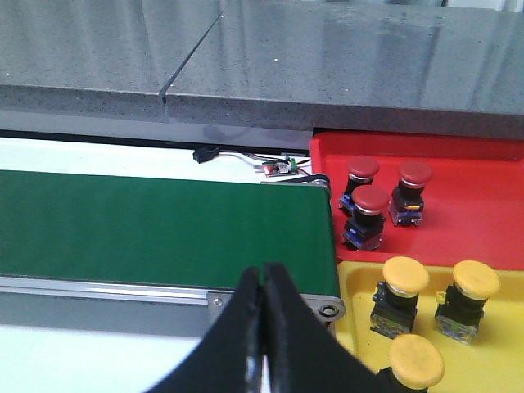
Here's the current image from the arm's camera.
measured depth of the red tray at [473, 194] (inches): 21
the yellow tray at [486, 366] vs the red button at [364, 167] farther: red button
